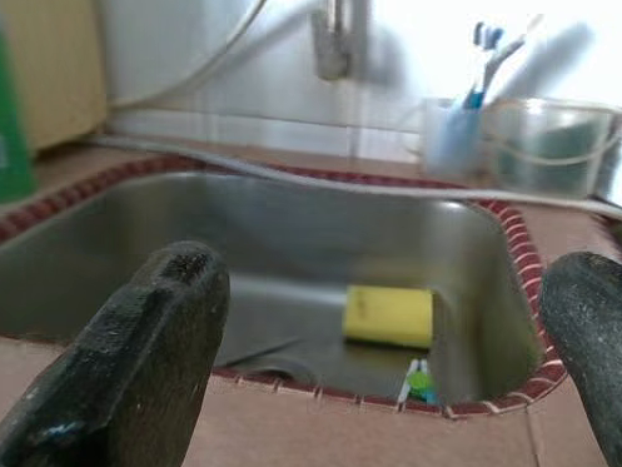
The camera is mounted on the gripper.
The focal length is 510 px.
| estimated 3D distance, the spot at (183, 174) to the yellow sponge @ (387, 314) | 27.4 cm |
